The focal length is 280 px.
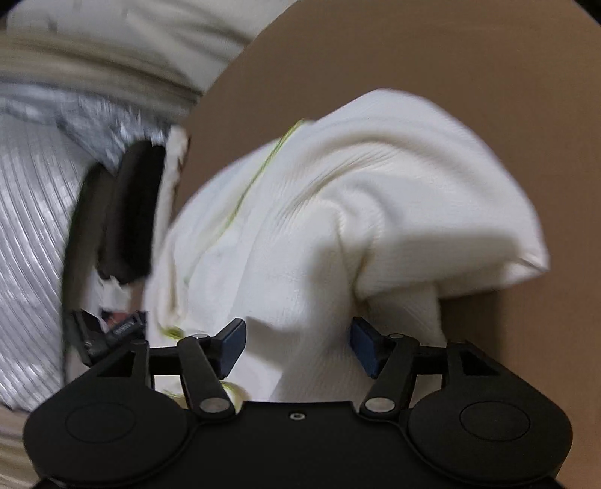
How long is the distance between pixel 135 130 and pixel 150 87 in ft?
0.805

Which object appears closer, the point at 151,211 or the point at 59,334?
the point at 151,211

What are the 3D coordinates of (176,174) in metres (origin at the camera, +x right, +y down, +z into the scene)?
(-0.278, -0.210, 0.595)

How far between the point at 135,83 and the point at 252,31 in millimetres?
895

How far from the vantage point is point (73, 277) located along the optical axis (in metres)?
1.030

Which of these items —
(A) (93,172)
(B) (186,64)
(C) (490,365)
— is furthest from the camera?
(A) (93,172)

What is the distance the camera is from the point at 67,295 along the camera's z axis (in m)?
0.993

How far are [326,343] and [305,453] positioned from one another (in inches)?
3.08

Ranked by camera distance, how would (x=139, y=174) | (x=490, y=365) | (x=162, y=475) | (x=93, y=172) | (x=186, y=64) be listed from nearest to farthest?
(x=162, y=475), (x=490, y=365), (x=139, y=174), (x=186, y=64), (x=93, y=172)

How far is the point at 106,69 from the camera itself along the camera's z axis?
935mm

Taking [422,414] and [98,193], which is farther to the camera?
[98,193]

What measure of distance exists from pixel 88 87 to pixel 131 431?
1.607 meters

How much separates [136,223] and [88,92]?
1100 mm

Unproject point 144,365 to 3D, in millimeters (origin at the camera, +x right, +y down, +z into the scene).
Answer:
(-45, 31, 71)

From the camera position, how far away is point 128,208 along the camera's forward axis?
1.746 ft

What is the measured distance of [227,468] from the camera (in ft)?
0.129

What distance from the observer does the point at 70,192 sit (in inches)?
36.06

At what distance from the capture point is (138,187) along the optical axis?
552 mm

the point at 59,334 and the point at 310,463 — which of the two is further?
the point at 59,334

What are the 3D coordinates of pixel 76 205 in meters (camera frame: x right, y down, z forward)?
(-0.969, -0.257, 0.939)

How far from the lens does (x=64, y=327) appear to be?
93.2cm

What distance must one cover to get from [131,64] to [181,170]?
1.106 m

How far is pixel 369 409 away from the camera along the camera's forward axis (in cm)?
5.6
